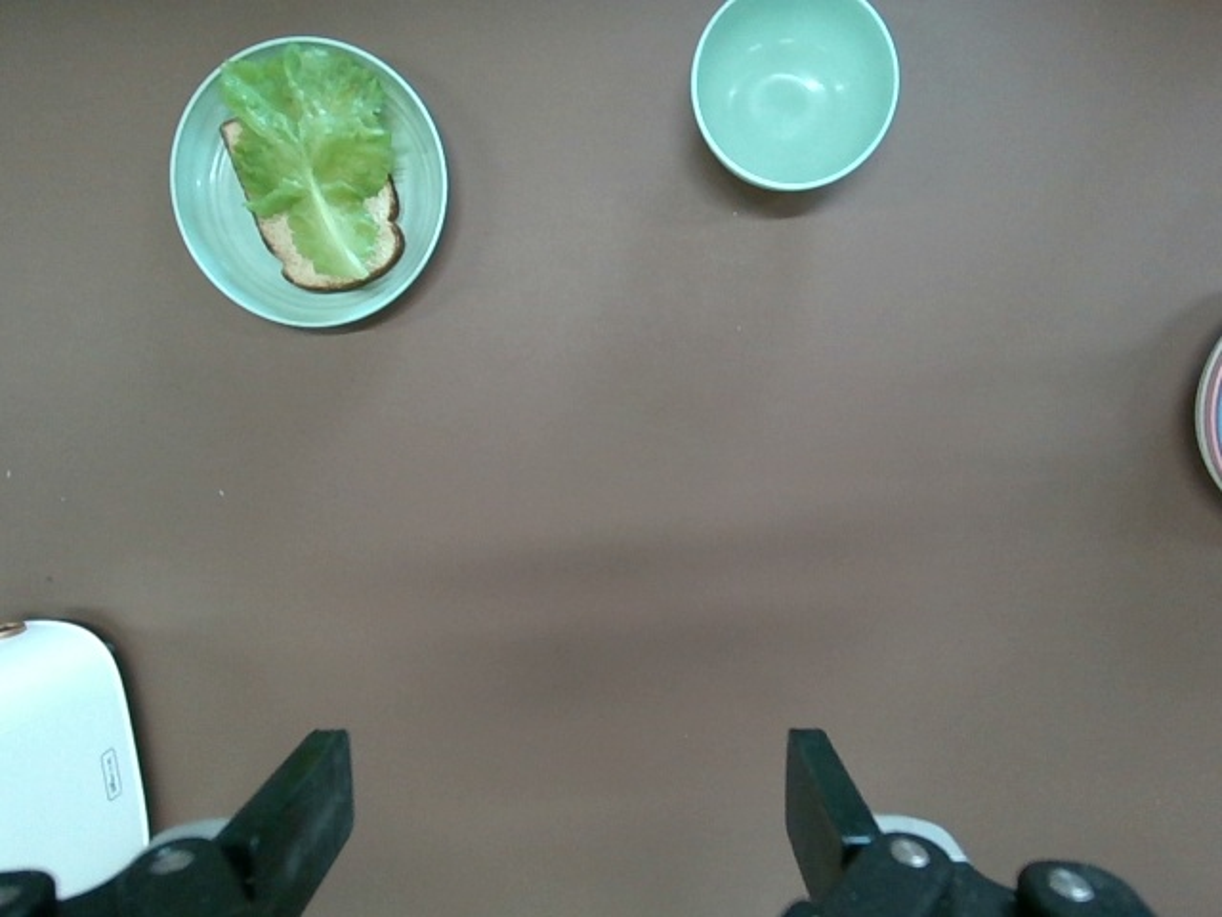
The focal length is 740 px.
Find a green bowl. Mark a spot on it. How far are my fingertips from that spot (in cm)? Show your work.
Where the fingertips would meet: at (570, 746), depth ≈ 16.4 cm
Green bowl: at (795, 77), depth ≈ 51.7 cm
Forward = object depth - fingertip depth = 51.7 - 16.4 = 35.3 cm
Right of the fingertips ≈ 13.6 cm
Down from the fingertips ≈ -33.6 cm
Total distance = √(forward² + right² + down²) = √(35.3² + 13.6² + (-33.6)²) = 50.6 cm
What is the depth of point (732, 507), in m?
0.56
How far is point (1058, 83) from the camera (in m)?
0.52
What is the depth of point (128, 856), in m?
0.58
